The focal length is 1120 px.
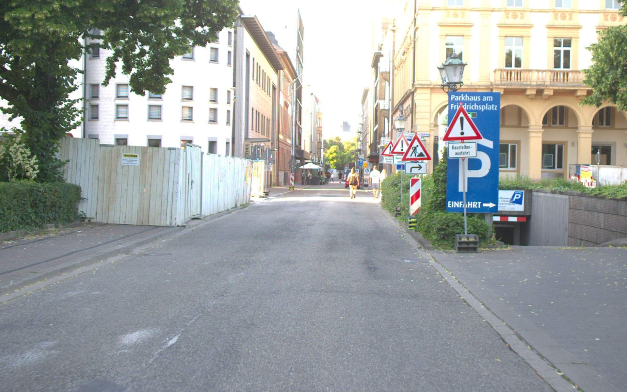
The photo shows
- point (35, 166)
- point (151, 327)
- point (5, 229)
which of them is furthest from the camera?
point (35, 166)

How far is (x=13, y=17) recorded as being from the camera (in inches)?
1007

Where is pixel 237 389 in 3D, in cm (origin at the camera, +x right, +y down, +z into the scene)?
(-53, 141, 801)

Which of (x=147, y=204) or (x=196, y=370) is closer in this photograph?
(x=196, y=370)

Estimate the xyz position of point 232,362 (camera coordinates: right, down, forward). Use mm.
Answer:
(-645, 1381, 9135)

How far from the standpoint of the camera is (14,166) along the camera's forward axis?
27.6 meters

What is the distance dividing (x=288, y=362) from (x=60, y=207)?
1632 centimetres

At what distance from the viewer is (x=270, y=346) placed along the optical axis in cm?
1010

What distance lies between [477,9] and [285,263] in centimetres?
5690

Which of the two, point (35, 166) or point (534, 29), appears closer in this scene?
point (35, 166)

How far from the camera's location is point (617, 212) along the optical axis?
28.2m

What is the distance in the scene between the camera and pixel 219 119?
2653 inches

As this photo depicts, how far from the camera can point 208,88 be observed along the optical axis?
219ft

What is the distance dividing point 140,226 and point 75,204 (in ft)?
6.75

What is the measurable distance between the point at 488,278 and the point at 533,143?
61408 millimetres

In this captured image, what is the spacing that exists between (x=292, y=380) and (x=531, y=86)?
2577 inches

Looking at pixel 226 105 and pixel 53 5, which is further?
pixel 226 105

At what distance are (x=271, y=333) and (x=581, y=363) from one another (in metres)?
3.01

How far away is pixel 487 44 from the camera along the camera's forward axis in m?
73.1

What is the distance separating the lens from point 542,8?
73.0 m

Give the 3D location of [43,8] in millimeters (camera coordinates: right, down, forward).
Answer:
(-5316, -3612, 22223)

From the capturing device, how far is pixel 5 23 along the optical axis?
25.2 metres

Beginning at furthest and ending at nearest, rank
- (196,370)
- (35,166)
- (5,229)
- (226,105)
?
(226,105)
(35,166)
(5,229)
(196,370)
